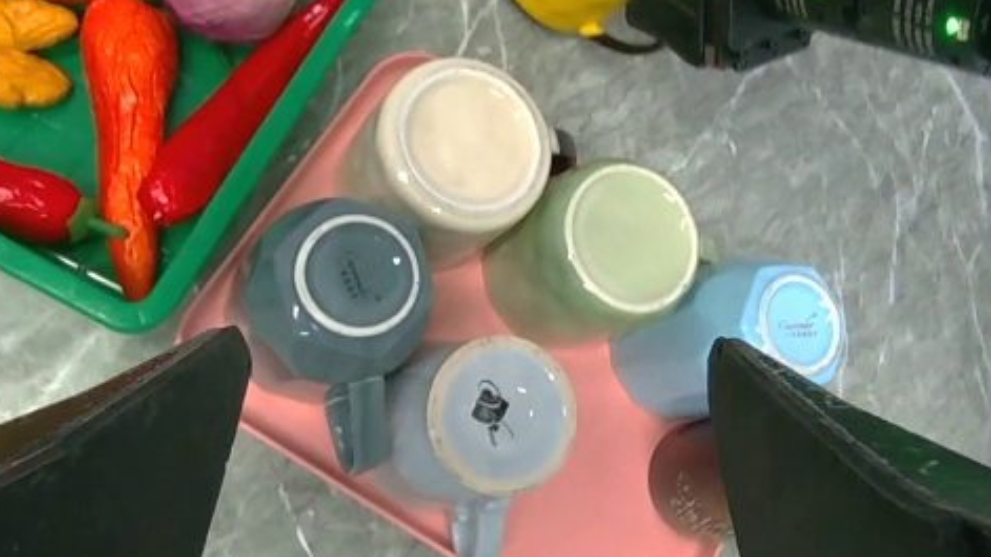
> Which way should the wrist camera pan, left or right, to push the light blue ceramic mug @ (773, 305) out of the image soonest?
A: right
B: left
B
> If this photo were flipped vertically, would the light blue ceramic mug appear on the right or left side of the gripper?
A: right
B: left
A
